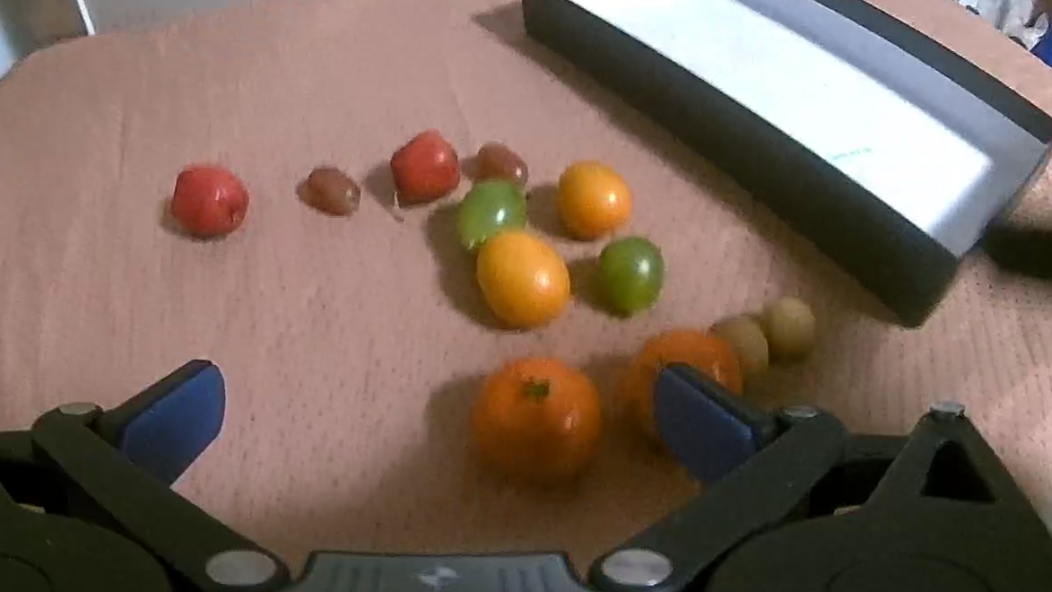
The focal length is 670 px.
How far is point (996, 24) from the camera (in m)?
1.006
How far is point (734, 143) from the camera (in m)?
0.288
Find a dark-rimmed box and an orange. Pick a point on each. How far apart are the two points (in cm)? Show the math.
Dark-rimmed box: pixel (888, 149), depth ≈ 30.5 cm
Orange: pixel (524, 278), depth ≈ 23.9 cm
Gap in the image plane ≈ 22.1 cm
Depth gap = 30.5 - 23.9 = 6.6 cm
Straight-line distance = sqrt(gap in the image plane^2 + depth gap^2) = sqrt(22.1^2 + 6.6^2) = 23.1 cm
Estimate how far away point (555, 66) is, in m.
0.387
